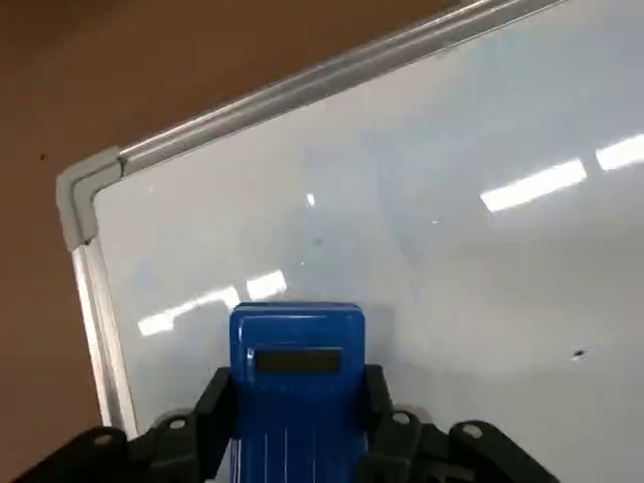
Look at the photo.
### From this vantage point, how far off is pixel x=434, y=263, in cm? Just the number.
17.2

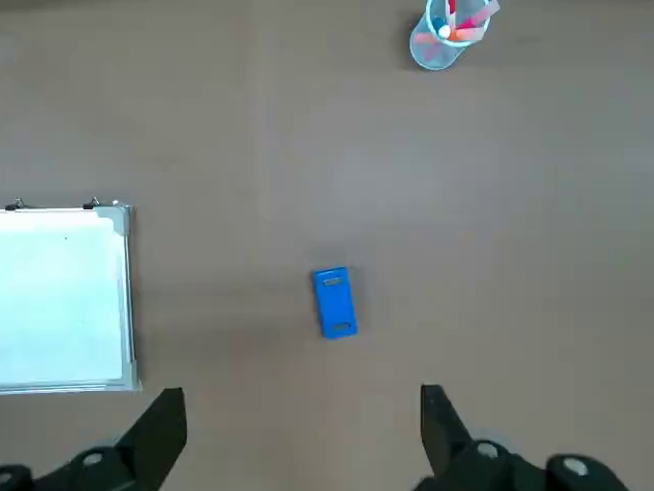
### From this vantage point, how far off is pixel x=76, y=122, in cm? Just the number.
62.4

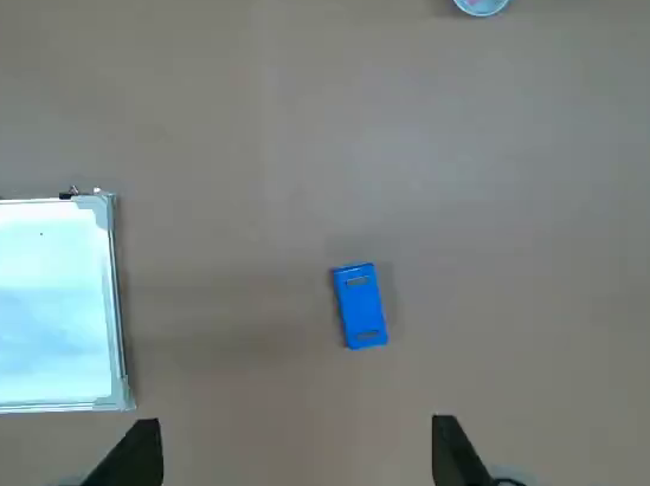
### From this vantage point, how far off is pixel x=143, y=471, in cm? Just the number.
12.2

